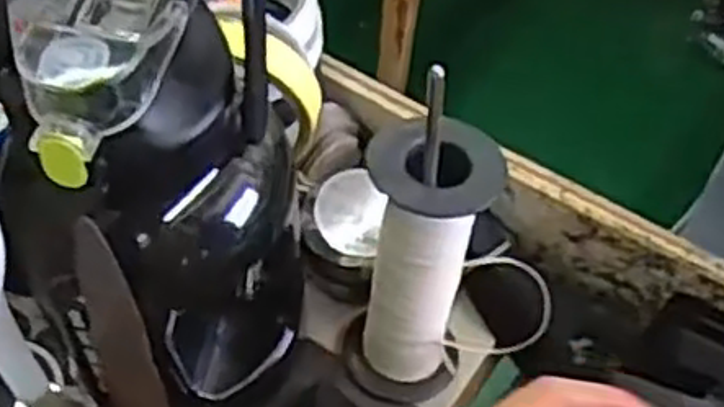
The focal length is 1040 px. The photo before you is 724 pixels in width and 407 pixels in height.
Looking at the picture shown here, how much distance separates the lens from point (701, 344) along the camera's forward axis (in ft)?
1.756

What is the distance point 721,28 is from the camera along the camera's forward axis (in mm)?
1736

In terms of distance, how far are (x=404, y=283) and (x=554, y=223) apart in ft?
0.321

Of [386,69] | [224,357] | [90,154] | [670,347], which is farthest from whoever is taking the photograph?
[386,69]

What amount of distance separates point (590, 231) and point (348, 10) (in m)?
1.594

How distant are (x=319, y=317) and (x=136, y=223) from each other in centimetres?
17.8

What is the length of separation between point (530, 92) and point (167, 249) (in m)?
1.326

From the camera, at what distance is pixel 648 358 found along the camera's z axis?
563mm

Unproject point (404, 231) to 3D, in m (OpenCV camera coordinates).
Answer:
(0.019, 0.012, 0.470)

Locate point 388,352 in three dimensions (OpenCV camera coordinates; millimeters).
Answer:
(13, 74, 520)

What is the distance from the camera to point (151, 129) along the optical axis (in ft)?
1.186

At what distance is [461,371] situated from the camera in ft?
1.800

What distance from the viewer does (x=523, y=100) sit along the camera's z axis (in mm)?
1691

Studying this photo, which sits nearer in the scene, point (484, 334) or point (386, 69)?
point (484, 334)

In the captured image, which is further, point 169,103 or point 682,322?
point 682,322

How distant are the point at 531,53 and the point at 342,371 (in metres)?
1.218

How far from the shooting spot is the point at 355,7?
81.52 inches

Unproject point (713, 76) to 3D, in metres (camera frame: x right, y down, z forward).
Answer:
(0.582, -0.212, 1.751)

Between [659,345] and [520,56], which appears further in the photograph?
[520,56]

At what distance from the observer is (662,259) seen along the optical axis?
51.8 centimetres

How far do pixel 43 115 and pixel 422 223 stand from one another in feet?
0.599

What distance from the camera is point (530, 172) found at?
538 millimetres

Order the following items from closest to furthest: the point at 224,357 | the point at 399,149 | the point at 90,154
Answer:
the point at 90,154 → the point at 399,149 → the point at 224,357
